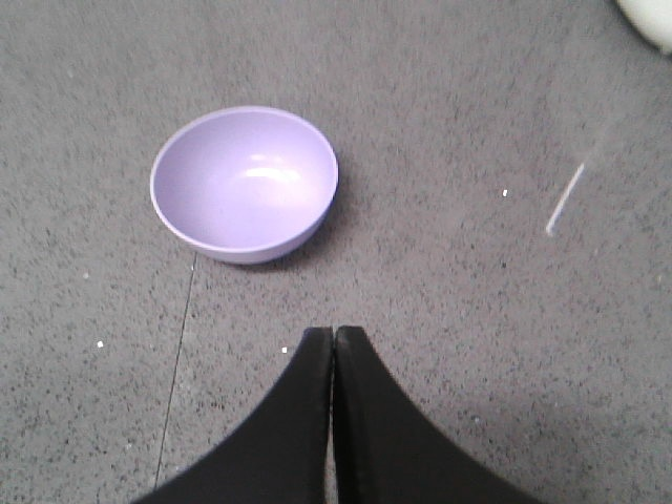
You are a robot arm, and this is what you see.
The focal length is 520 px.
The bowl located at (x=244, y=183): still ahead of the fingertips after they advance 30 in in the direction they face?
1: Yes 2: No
2
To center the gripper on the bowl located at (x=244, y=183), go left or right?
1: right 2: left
2
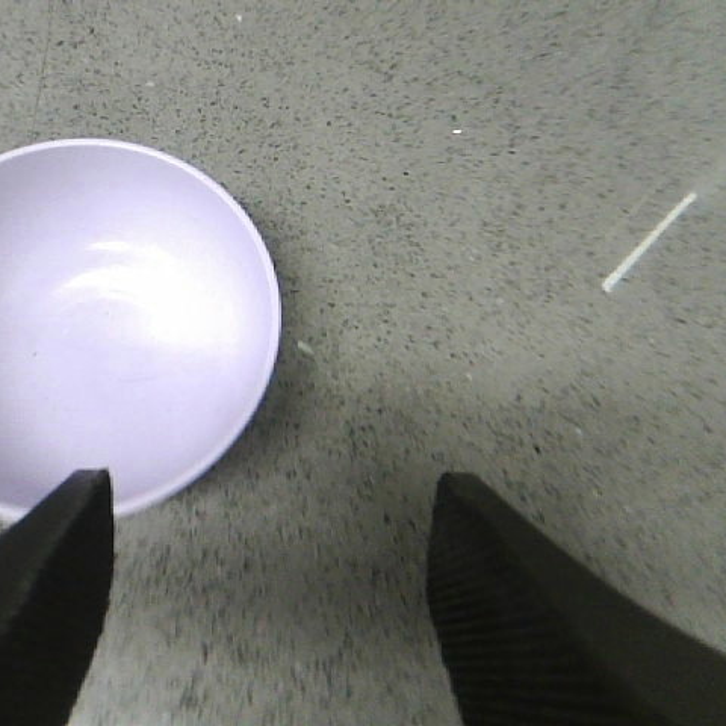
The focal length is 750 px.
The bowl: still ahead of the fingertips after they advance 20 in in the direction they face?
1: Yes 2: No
2
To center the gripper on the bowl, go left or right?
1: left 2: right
1
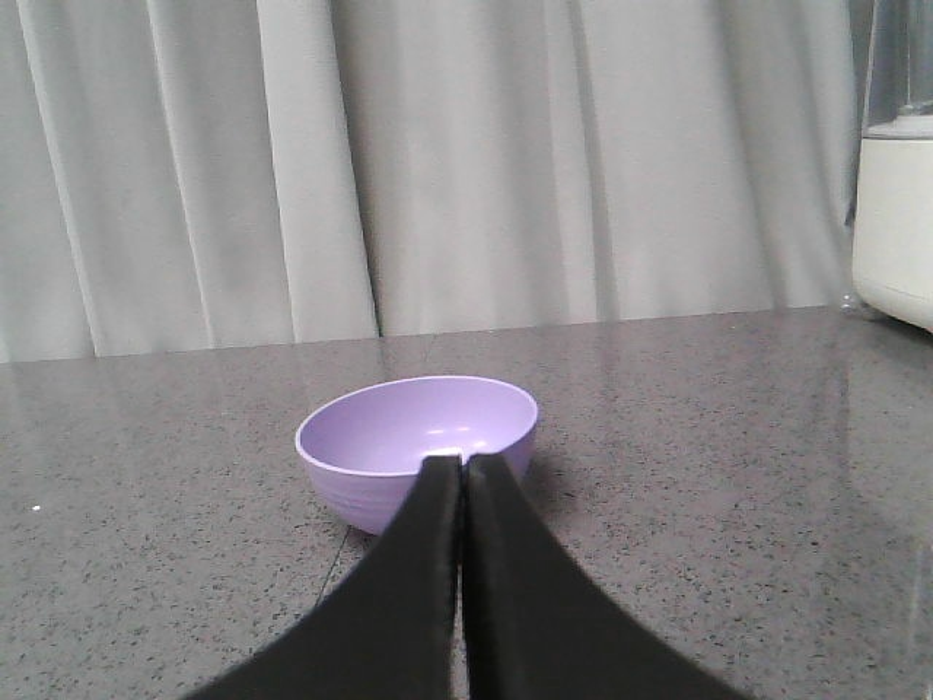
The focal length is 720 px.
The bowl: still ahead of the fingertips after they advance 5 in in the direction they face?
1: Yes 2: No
1
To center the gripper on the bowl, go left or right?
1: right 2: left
2
